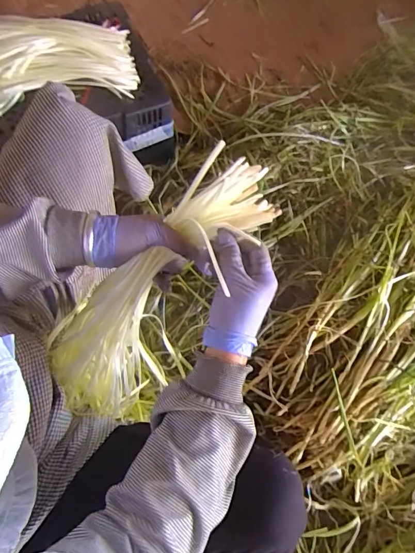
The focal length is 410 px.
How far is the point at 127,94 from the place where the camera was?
2.580 ft

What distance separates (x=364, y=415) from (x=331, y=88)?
2.755ft

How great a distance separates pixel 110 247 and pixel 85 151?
0.197m

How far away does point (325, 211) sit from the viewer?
0.826 m

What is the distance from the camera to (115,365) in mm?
472

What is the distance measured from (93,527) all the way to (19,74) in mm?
712

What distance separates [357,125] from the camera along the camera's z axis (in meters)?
0.963

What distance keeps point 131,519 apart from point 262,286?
0.226m

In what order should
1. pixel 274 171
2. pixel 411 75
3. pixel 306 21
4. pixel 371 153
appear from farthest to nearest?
1. pixel 306 21
2. pixel 411 75
3. pixel 371 153
4. pixel 274 171

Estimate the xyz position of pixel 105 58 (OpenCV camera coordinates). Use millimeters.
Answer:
(-188, -402, 751)

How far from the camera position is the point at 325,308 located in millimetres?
704

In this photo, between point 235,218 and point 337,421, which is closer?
point 235,218

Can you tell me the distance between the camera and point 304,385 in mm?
702

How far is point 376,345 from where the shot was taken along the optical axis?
689 millimetres

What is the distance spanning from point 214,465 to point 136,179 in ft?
1.518

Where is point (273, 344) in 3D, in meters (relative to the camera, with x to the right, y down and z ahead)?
(0.116, 0.119, 0.715)

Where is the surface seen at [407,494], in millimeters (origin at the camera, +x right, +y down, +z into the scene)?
(346, 378, 705)

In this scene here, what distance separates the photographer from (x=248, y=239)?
0.397m

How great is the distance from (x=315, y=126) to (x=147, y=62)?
38.8 centimetres

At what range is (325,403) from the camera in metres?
0.681

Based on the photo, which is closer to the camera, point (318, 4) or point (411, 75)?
point (411, 75)

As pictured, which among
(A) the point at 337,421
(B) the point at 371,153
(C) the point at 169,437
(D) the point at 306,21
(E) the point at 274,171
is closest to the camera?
(C) the point at 169,437

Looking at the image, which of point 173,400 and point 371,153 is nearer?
point 173,400
